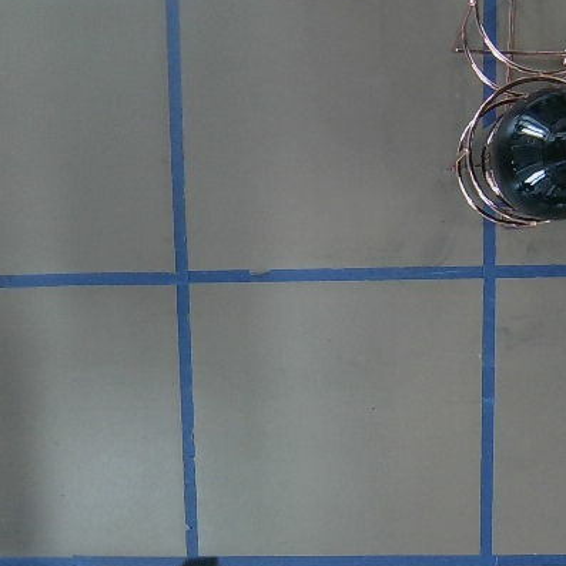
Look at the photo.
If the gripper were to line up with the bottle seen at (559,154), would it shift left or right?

Right.

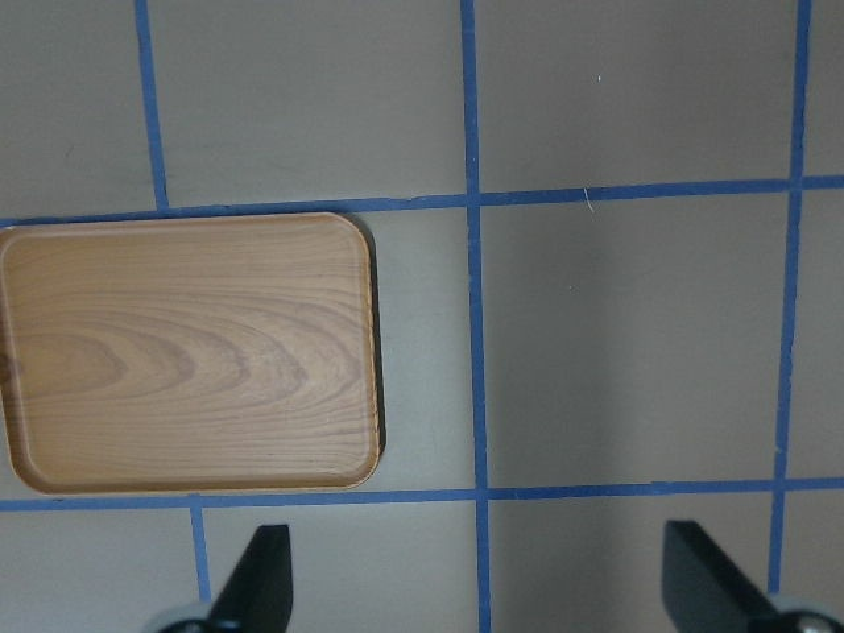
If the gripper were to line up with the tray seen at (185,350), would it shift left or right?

Left.

